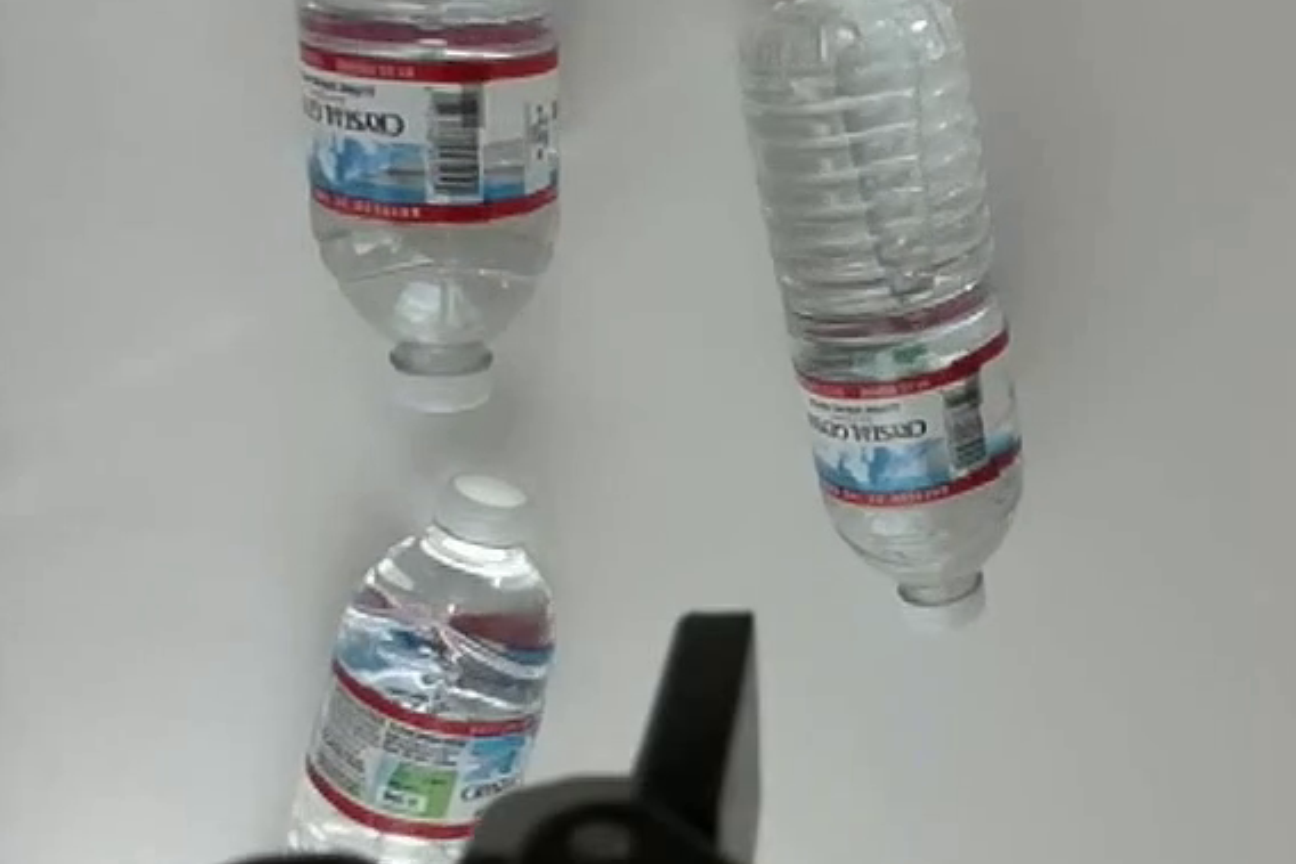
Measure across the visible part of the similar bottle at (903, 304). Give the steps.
Real size ≈ 5.9 cm
Edges: (787, 324), (992, 290)
Apparent size = √((992 - 787)² + (324 - 290)²) = 208 px
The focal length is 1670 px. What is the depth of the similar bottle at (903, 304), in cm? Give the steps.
Distance from the camera = focal length × real size / apparent size = 1670 × 5.9 / 208 = 47.4 cm
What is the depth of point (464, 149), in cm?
42.0
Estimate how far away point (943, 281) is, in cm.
47.0
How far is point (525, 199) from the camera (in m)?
0.44
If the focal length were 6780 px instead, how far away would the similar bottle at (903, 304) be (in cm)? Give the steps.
Distance from the camera = focal length × real size / apparent size = 6780 × 5.9 / 208 = 192.3 cm
